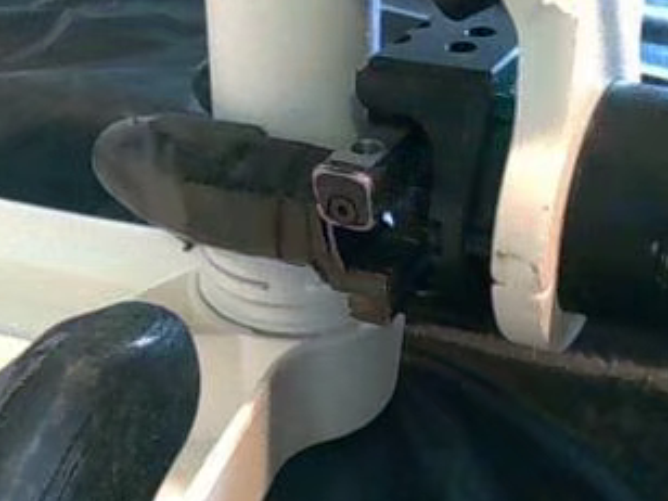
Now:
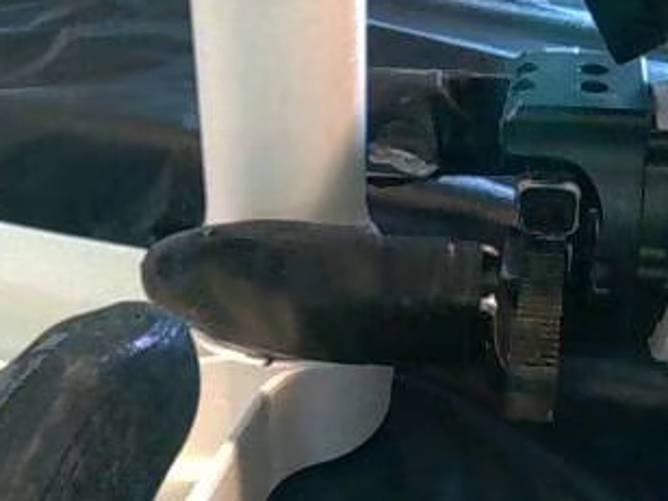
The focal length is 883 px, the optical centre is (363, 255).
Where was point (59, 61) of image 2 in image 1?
[64, 43]
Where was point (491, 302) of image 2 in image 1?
moved
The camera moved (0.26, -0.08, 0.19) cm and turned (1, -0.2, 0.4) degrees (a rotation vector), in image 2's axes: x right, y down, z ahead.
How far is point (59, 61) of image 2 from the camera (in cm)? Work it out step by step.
Same point in image 1: (64, 43)
Lens distortion: small
Corrected for the turn = (64, 43) rotated by (-1, 0.2, -0.4) degrees = (67, 62)
Disparity in x = 67 - 59 = 8 px, too small to triangulate
Depth ≈ 41.9 cm
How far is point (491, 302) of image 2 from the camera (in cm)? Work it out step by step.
Same point in image 1: it moved, so can't triangulate
Depth ≈ 16.7 cm
